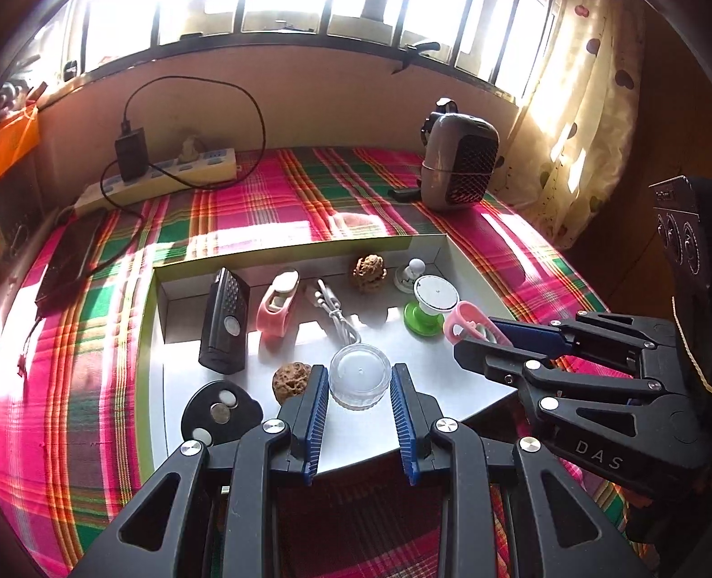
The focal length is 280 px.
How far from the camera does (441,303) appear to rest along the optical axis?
18.1 centimetres

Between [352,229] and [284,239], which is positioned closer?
[284,239]

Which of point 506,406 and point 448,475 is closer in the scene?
point 448,475

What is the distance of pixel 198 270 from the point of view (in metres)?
0.173

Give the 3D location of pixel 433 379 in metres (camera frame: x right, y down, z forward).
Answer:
(0.052, 0.060, 0.174)

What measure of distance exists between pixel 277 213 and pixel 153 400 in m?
0.222

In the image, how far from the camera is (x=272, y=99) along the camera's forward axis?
371mm

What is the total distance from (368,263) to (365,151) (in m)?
0.373

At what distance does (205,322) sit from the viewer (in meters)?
0.148

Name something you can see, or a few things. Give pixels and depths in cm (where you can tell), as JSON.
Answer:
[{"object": "black coin dish", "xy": [220, 408], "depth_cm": 11.4}, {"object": "clear glass jar", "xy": [360, 375]}, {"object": "white tray", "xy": [448, 392], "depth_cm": 16.9}, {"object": "brown walnut", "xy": [369, 273], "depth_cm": 20.1}, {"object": "black remote", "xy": [224, 320], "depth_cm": 15.1}, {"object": "coiled white cable", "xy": [333, 313]}]

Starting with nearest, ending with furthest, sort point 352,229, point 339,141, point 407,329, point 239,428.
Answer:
1. point 239,428
2. point 407,329
3. point 352,229
4. point 339,141

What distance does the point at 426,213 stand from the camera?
33.9 cm

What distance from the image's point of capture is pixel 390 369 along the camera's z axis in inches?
4.68

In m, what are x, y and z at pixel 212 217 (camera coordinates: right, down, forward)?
(-0.152, -0.077, 0.262)

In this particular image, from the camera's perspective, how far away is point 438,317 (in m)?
0.204

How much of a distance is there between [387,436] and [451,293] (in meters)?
0.106

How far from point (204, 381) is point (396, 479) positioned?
12.7 cm

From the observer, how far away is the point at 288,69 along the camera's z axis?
13.38 inches
